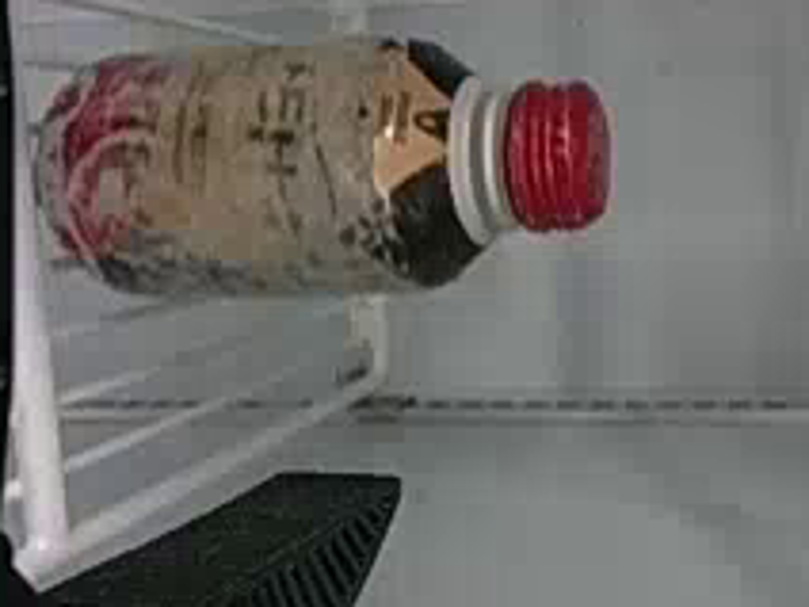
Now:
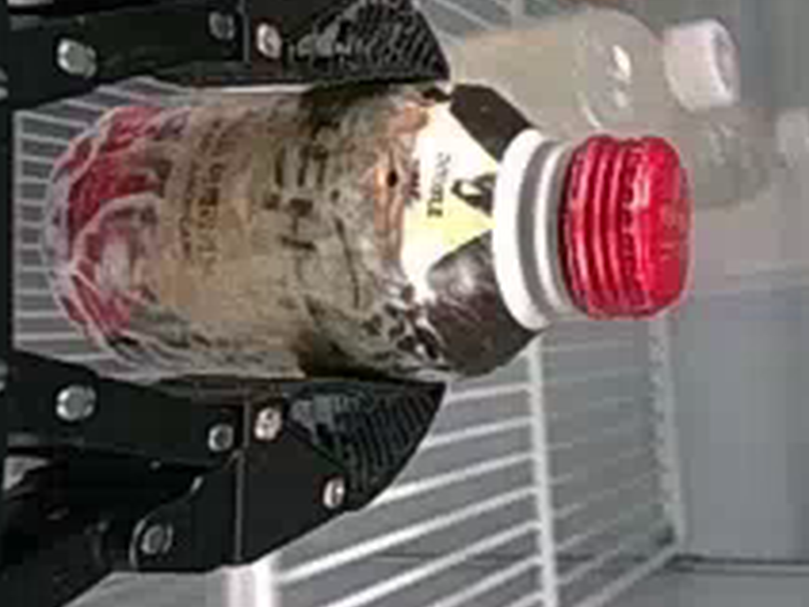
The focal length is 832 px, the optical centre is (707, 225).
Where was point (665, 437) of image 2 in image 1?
hidden
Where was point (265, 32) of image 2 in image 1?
moved
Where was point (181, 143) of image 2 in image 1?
moved
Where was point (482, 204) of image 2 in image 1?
moved
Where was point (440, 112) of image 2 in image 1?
moved
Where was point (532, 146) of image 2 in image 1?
moved
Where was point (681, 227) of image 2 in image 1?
moved
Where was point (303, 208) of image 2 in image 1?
moved
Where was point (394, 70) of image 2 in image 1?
moved
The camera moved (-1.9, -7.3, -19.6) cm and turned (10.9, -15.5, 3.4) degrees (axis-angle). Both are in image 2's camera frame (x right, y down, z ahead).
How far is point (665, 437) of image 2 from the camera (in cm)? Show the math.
In image 1: hidden, so can't triangulate
Depth ~ 57.1 cm
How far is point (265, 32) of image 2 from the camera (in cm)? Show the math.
In image 1: it moved, so can't triangulate
Depth ~ 13.0 cm
